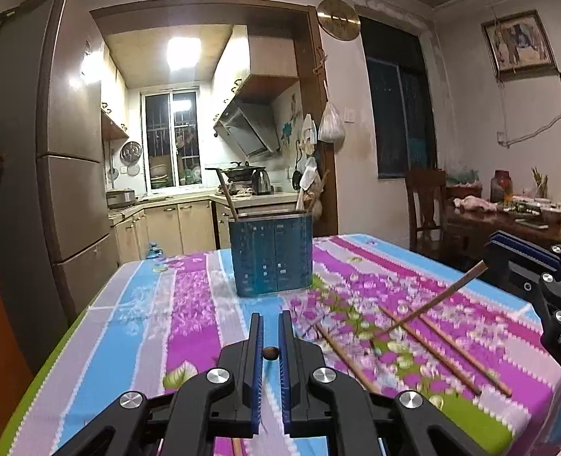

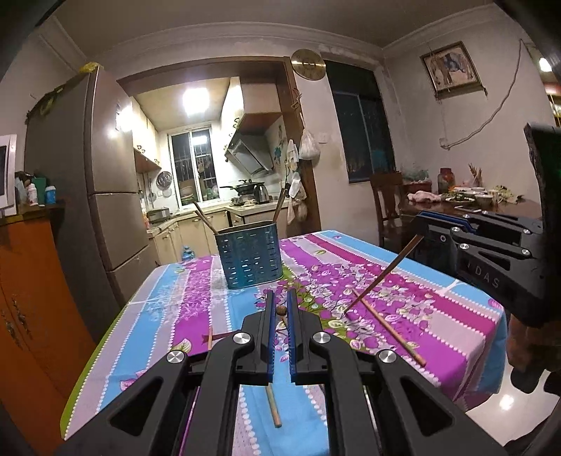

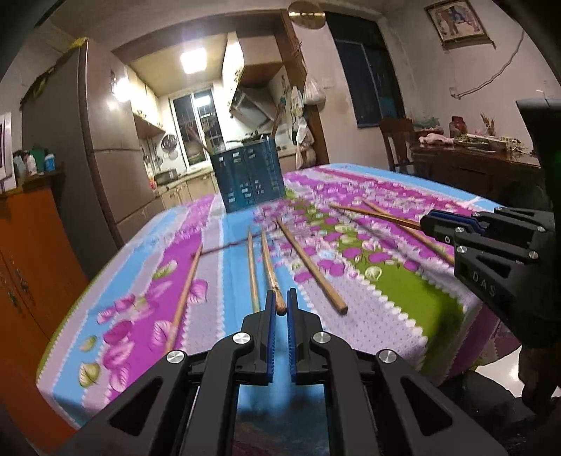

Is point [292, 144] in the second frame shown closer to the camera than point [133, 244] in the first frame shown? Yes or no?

Yes

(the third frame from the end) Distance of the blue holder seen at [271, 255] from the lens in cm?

50

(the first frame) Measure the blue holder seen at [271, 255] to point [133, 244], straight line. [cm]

188

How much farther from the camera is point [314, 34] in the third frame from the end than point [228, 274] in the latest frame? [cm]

132

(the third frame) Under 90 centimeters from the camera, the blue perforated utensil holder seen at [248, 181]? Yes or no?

Yes

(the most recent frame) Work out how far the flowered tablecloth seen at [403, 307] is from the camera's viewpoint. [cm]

14

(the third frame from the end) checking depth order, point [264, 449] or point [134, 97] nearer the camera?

point [264, 449]

